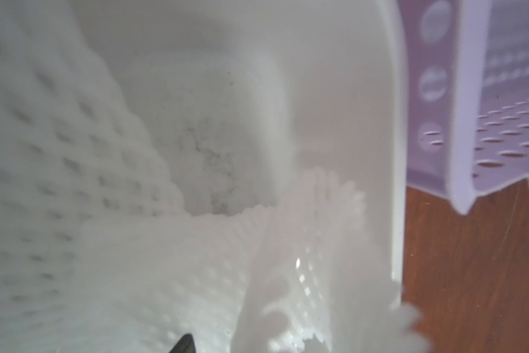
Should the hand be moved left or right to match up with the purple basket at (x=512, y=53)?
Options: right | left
right

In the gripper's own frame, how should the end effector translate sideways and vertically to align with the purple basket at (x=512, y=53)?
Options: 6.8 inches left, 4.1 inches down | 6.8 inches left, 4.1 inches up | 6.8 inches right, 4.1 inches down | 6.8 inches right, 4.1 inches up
6.8 inches right, 4.1 inches up

